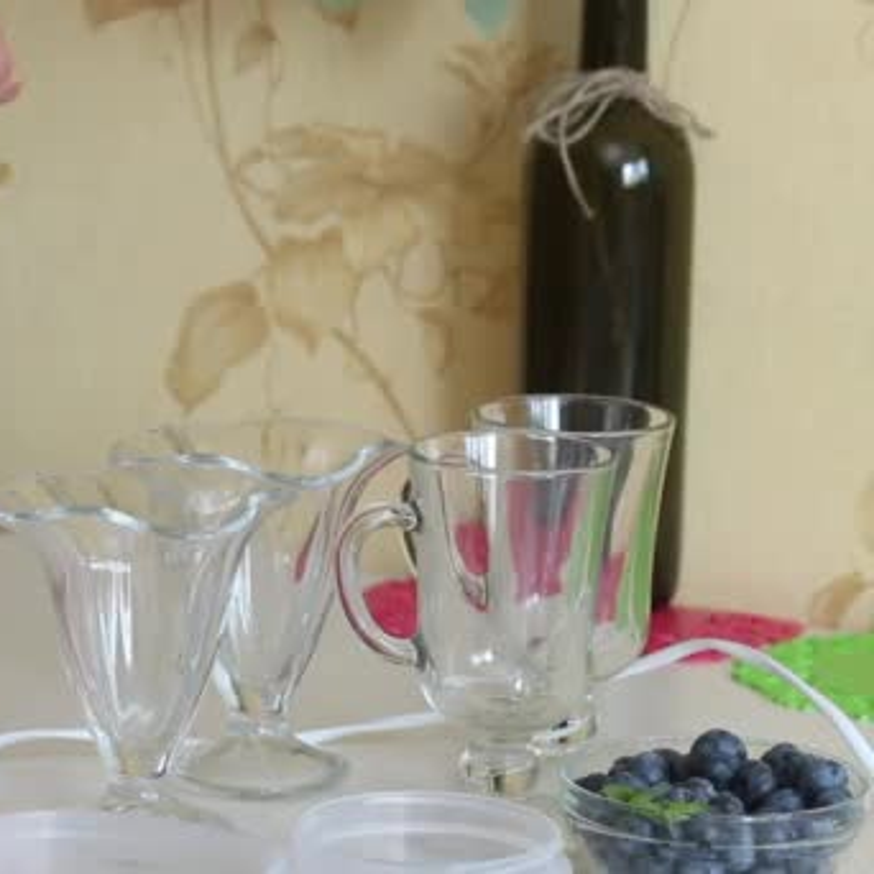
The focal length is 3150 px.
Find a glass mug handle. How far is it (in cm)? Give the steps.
Pixel: (353, 571)
Edge pixels: (369, 507), (376, 652)
Size in the image = √((376 − 369)² + (652 − 507)²) = 145 px
Real size ≈ 6.1 cm
Distance = focal length × real size ÷ size in the image = 3150 × 6.1 ÷ 145 = 132.5 cm
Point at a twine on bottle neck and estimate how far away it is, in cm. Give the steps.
Pixel: (591, 108)
Edge pixels: (527, 131), (678, 103)
Size in the image = √((678 − 527)² + (131 − 103)²) = 154 px
Real size ≈ 7.4 cm
Distance = focal length × real size ÷ size in the image = 3150 × 7.4 ÷ 154 = 151.4 cm
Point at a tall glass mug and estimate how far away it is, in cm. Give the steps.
Pixel: (494, 586)
Edge pixels: (489, 790), (499, 433)
Size in the image = √((499 − 489)² + (790 − 433)²) = 357 px
Real size ≈ 14.9 cm
Distance = focal length × real size ÷ size in the image = 3150 × 14.9 ÷ 357 = 131.5 cm
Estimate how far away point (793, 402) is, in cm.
158.4
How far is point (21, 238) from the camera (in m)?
1.741
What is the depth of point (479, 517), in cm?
130.2
